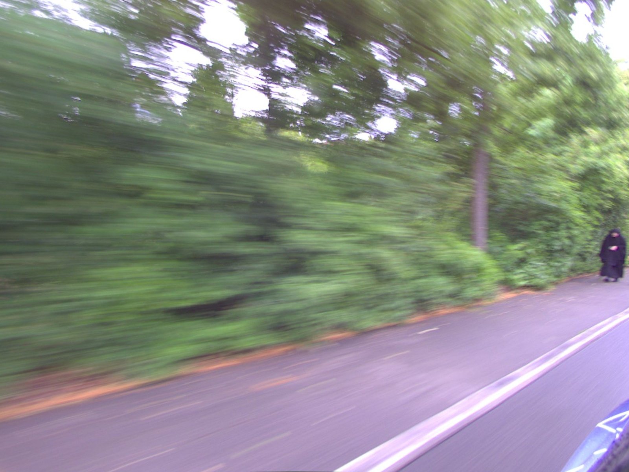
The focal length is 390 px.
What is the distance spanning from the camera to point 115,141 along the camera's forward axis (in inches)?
128

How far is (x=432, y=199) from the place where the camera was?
696 centimetres

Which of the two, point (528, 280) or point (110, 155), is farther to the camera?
point (528, 280)

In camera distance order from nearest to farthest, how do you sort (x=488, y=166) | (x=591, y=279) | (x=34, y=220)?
(x=34, y=220) → (x=488, y=166) → (x=591, y=279)

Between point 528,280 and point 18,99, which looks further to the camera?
point 528,280

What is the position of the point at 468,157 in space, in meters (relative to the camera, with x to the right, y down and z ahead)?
(4.09, -2.02, 10.60)

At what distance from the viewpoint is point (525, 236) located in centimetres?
1038

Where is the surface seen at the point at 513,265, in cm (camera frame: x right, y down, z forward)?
(465, 66, 940)

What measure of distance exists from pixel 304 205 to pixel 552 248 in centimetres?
868

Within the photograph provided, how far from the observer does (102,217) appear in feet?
10.7

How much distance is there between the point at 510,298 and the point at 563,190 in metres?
3.08

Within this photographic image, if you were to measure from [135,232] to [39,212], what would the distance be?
71 cm

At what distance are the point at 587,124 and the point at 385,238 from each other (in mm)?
6680

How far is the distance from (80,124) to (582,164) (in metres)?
11.4

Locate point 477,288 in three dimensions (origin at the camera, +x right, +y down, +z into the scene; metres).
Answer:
(3.03, 0.93, 7.46)

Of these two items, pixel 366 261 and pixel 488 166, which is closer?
pixel 366 261

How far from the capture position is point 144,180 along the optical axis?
126 inches

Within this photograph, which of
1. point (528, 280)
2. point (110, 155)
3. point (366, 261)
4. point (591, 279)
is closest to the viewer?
point (110, 155)

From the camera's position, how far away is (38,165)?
2.70 m

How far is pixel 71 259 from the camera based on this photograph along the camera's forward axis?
3194mm

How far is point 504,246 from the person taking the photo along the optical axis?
34.3 ft

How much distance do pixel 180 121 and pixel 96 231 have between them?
3.75 ft

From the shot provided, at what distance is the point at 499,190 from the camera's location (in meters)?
10.9
